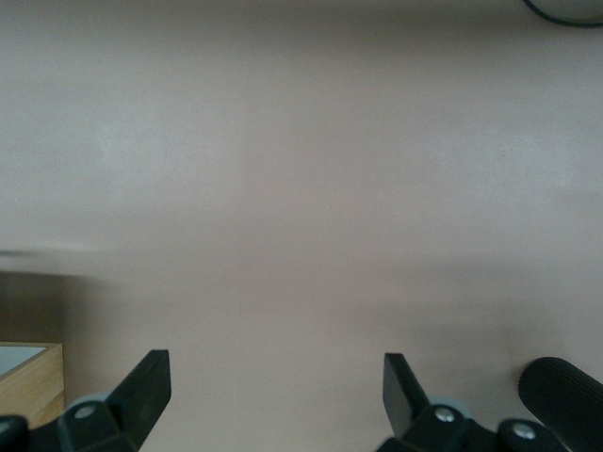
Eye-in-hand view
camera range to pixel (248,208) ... 53.5 centimetres
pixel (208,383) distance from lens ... 55.7 centimetres
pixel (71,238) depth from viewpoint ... 53.7 centimetres
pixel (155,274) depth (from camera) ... 54.3 centimetres
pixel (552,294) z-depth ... 54.9 centimetres
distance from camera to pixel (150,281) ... 54.3 centimetres
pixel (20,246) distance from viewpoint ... 53.8 centimetres
